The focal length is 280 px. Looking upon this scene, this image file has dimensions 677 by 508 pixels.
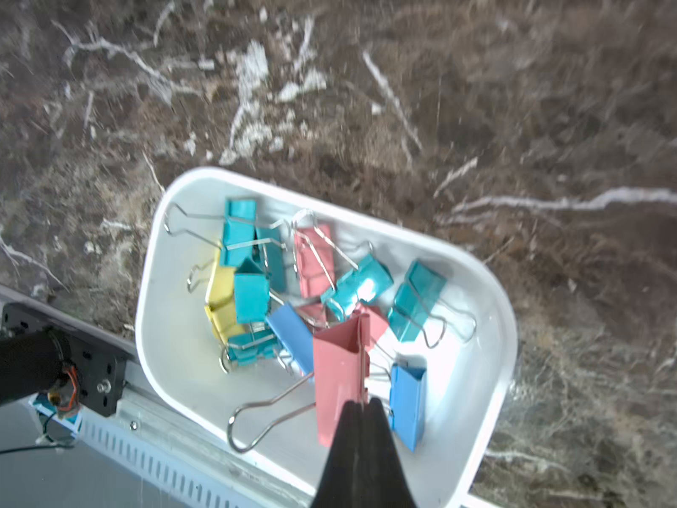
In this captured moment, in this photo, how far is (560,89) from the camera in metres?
0.177

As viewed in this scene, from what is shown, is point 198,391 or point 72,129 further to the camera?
point 72,129

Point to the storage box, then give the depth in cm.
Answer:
[146, 307], 22.2 cm

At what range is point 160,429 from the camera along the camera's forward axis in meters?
0.307

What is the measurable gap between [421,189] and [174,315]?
215mm

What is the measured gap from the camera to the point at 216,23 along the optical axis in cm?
26.9

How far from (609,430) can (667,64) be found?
21.6 centimetres

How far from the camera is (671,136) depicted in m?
0.158

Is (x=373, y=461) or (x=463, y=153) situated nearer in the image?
(x=373, y=461)

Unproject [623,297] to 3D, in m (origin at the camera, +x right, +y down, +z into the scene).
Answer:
(0.183, 0.026, 0.169)

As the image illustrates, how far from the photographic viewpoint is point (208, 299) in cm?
25.2

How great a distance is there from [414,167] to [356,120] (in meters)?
0.059

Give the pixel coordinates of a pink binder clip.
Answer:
[336,365]

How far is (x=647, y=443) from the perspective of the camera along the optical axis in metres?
0.168

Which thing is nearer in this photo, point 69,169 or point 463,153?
point 463,153

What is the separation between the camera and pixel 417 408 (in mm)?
202

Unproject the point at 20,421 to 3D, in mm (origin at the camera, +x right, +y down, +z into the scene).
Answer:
(-401, 198, 387)

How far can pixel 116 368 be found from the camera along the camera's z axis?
0.316 m

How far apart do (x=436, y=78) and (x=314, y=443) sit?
26.3 cm
